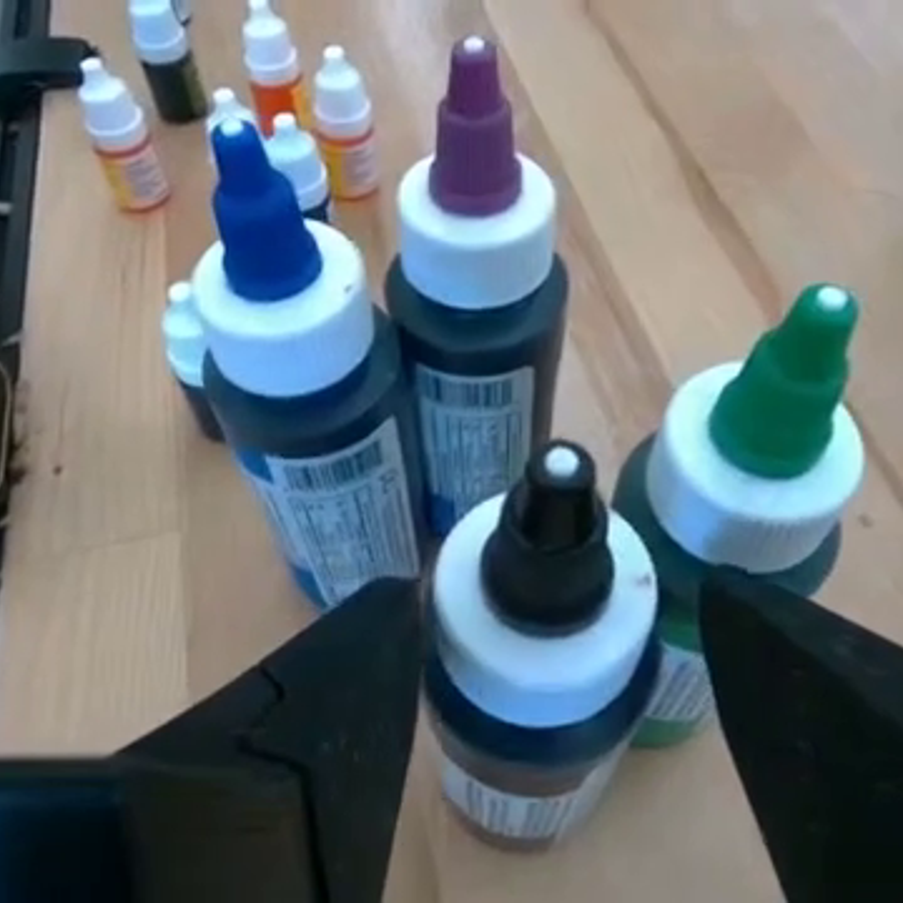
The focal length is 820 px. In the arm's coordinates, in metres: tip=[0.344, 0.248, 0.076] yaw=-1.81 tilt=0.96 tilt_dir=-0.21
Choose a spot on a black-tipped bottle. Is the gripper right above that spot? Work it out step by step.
Black-tipped bottle: pixel (555, 665)
Where the gripper would land: (563, 592)
Error right in the image ≈ -0.002 m
Error up in the image ≈ -0.014 m
Image right, in the arm's axes = (cos(yaw), sin(yaw)) = (cos(-1.81), sin(-1.81)) = (-0.237, -0.972)
Image up, in the arm's axes = (-sin(yaw), cos(yaw)) = (0.972, -0.237)
Move = error right · image right + error up · image up = -0.002 · (-0.237, -0.972) + (-0.014) · (0.972, -0.237) = (-0.013, 0.005) m
New position = tip + move = (0.344, 0.248) + (-0.013, 0.005) = (0.331, 0.253) m
Distance to move = √((-0.013)² + 0.005²) = 0.014 m
Lined up (within 0.02 m)? 0.014 < 0.02, so yes
